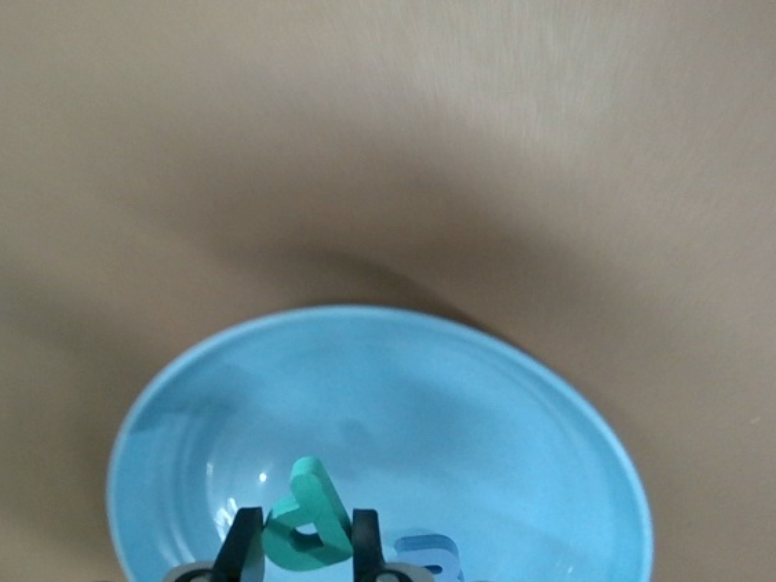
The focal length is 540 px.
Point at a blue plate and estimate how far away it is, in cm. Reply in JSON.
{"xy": [437, 426], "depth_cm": 19.4}
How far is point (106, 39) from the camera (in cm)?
16.6
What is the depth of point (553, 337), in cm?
18.3
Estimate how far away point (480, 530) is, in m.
0.208
